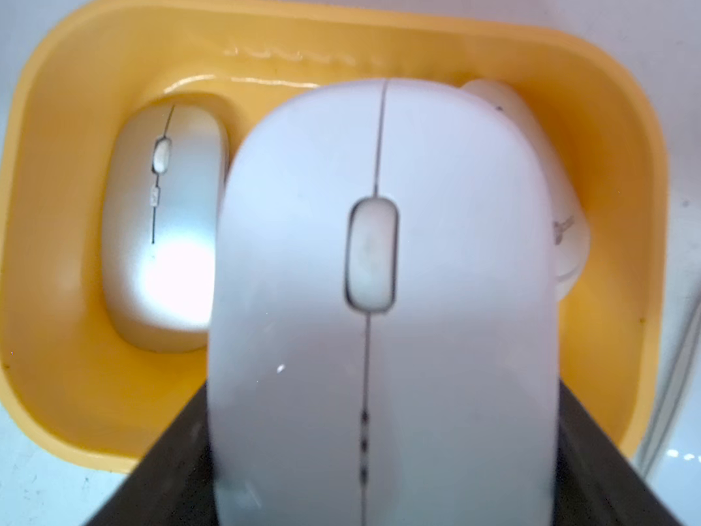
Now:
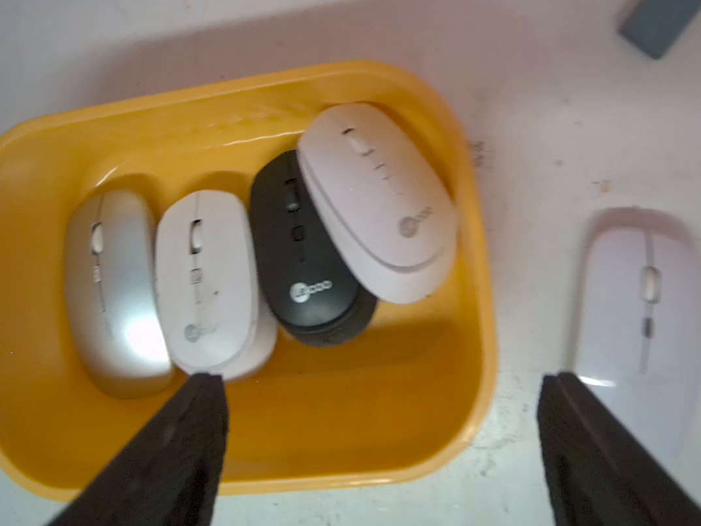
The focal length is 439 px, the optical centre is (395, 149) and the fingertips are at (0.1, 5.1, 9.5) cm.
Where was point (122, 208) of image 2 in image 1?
[195, 128]
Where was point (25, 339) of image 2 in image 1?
[50, 254]
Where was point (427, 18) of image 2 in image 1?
[581, 13]
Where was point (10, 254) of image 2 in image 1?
[58, 148]
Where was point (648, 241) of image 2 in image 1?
out of view
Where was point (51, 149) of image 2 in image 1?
[134, 33]
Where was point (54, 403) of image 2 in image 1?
[67, 339]
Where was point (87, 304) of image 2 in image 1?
[131, 230]
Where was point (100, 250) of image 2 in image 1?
[161, 170]
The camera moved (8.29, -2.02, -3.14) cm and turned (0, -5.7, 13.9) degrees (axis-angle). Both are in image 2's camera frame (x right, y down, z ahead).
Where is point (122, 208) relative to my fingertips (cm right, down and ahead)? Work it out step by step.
Same point in image 1: (195, 128)
Lens distortion: small
Corrected for the turn = (195, 128) rotated by (0, 5.7, -13.9) degrees = (246, 170)
Disparity in x = 246 - 122 = 124 px
Pixels from centre = 246 - 395 = -149 px
Depth = (focal length * move right - pixels from centre * move ahead) / disparity = (439 * 8.29 - (-149) * (-3.14)) / 124 = (3639.31 - 467.86) / 124 = 3171.45 / 124 = 25.6 cm
Right of the camera: about -15.9 cm
Down from the camera: about 3.2 cm
Offset = (right, down, depth) - fingertips = (-15.9, 3.2, 25.6) - (0.1, 5.1, 9.5) = (-16.0, -1.9, 16.1) cm
Between the fingers? no
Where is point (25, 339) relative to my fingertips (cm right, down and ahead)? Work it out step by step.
Same point in image 1: (50, 254)
Lens distortion: small
Corrected for the turn = (50, 254) rotated by (0, 5.7, -13.9) degrees = (147, 317)
Disparity in x = 147 - 25 = 122 px
Pixels from centre = 147 - 395 = -248 px
Depth = (focal length * move right - pixels from centre * move ahead) / disparity = (439 * 8.29 - (-248) * (-3.14)) / 122 = (3639.31 - 778.72) / 122 = 2860.59 / 122 = 23.4 cm
Right of the camera: about -19.8 cm
Down from the camera: about 9.4 cm
Offset = (right, down, depth) - fingertips = (-19.8, 9.4, 23.4) - (0.1, 5.1, 9.5) = (-19.9, 4.3, 13.9) cm
Between the fingers? no
